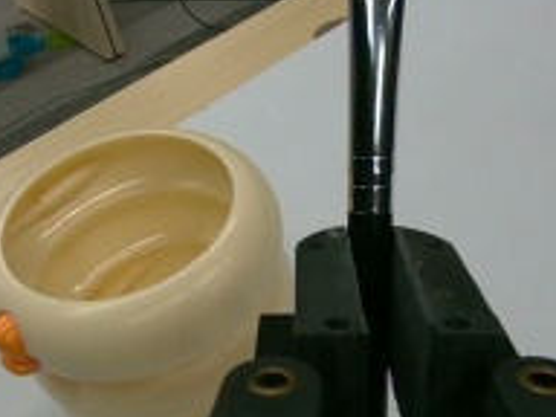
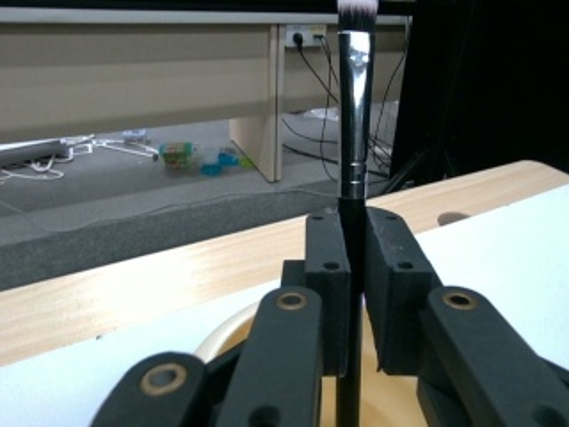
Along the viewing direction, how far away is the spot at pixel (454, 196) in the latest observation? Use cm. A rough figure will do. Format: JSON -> {"estimate_cm": 44}
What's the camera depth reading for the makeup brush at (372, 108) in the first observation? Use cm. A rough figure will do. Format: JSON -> {"estimate_cm": 9}
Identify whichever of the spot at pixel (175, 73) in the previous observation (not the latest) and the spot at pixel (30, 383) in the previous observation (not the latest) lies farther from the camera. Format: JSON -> {"estimate": "spot at pixel (175, 73) in the previous observation (not the latest)"}
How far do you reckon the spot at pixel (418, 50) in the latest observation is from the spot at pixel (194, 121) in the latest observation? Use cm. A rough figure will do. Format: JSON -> {"estimate_cm": 83}
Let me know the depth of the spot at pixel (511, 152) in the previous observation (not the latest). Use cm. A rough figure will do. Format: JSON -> {"estimate_cm": 35}
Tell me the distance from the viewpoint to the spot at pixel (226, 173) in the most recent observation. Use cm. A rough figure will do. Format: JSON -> {"estimate_cm": 184}
